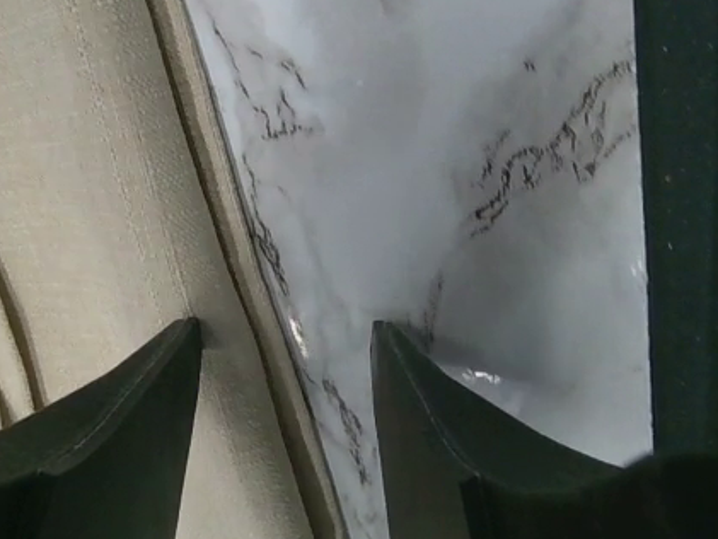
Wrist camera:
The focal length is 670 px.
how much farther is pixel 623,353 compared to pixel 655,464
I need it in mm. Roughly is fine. 104 mm
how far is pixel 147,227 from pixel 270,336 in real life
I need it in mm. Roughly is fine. 41 mm
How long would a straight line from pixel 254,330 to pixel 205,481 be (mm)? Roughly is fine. 48 mm
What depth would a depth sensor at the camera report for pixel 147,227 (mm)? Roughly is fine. 162 mm
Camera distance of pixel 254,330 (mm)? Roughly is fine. 165 mm
